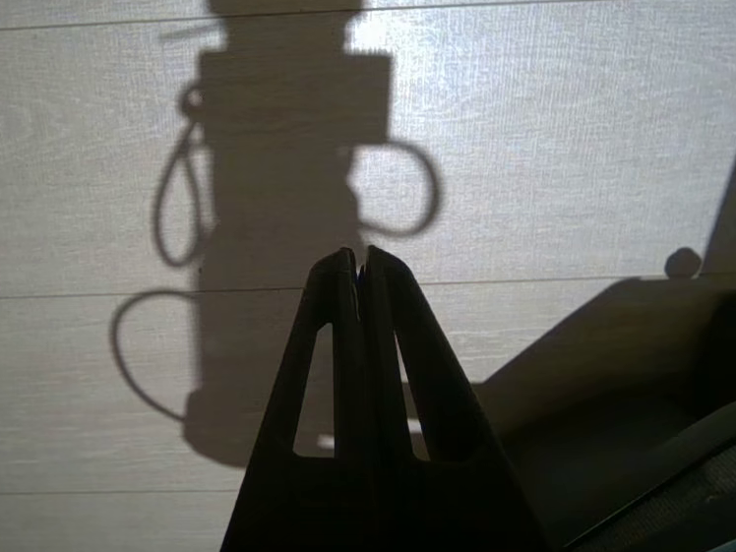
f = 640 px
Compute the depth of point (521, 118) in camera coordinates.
18.0 in
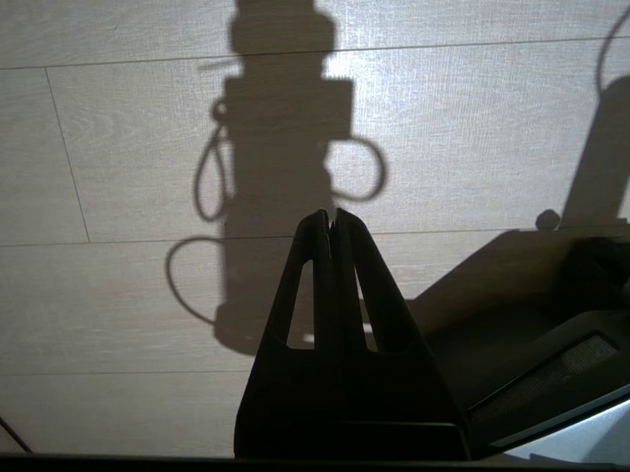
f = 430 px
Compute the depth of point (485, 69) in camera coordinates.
16.9 in
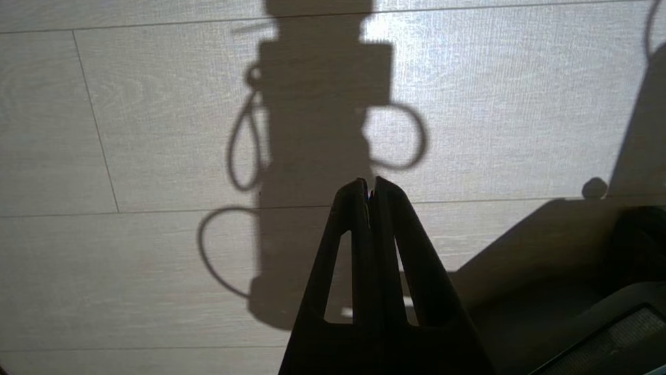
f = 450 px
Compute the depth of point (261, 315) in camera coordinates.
21.6 in
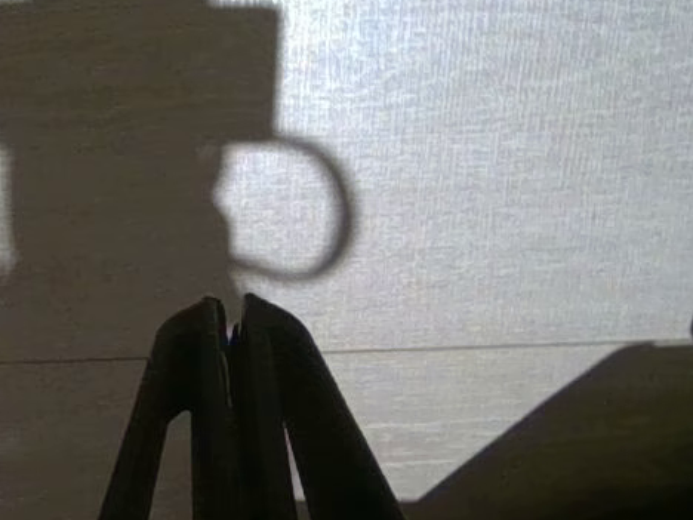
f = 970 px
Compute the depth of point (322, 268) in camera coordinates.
19.1 in
